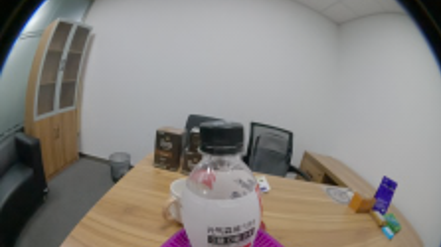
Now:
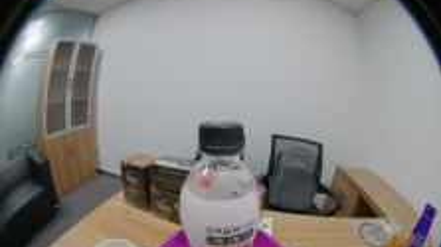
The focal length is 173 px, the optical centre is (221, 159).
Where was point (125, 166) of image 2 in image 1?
[162, 134]
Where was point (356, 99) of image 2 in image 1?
[326, 98]
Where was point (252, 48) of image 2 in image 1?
[238, 46]
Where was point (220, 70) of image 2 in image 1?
[208, 63]
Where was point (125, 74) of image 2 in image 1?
[116, 59]
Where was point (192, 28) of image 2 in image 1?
[186, 22]
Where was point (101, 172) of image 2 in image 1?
[84, 156]
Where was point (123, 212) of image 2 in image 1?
[155, 173]
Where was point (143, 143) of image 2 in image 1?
[128, 126]
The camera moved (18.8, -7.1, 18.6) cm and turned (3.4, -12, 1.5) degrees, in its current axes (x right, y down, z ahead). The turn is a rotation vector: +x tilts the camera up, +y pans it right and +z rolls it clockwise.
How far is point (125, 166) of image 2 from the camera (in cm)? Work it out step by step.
In image 1: (162, 134)
Lens distortion: too large to triangulate
Depth ≈ 44.0 cm
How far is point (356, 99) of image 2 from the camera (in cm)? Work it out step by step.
In image 1: (326, 98)
Lens distortion: too large to triangulate
Depth ≈ 126.2 cm
